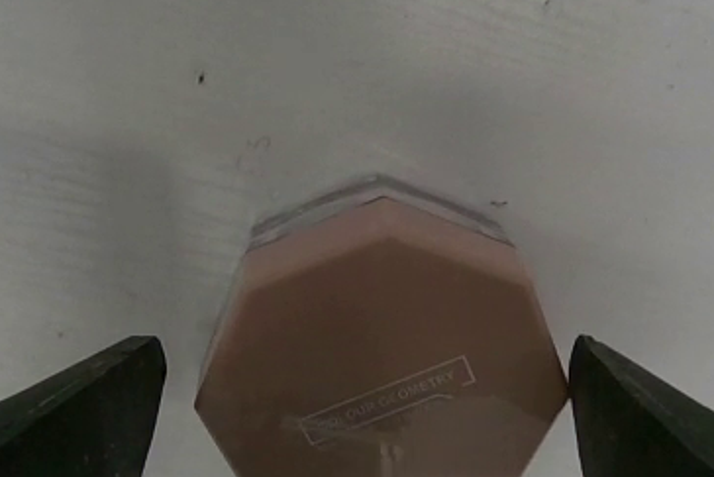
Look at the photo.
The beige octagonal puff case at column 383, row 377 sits 1.5 cm from the gripper's fingertips.
